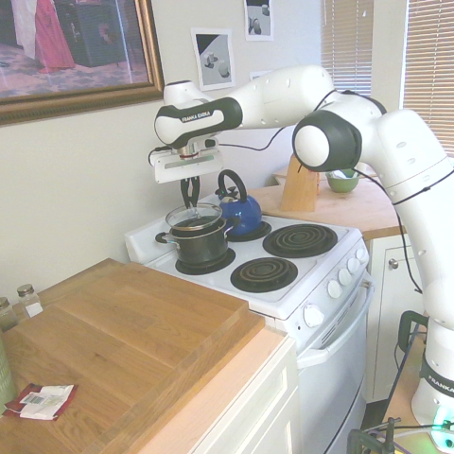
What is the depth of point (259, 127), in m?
0.772
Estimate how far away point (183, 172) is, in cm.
104.7
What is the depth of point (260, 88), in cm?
72.5
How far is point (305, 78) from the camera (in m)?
0.663
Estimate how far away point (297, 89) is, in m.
0.670
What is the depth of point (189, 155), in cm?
101.8
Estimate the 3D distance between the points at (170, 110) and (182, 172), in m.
0.238
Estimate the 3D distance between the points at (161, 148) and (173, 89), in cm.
16.1
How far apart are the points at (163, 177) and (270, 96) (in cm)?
44.2
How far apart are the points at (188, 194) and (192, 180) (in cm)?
4.4
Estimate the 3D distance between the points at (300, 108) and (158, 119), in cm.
34.5
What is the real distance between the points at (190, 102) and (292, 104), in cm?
30.8
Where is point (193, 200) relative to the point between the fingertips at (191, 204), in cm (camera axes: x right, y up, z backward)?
0.8, 1.3, 1.6
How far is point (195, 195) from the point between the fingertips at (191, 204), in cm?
3.6
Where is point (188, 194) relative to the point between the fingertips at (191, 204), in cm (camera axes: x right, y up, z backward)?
-0.2, 2.8, 3.2
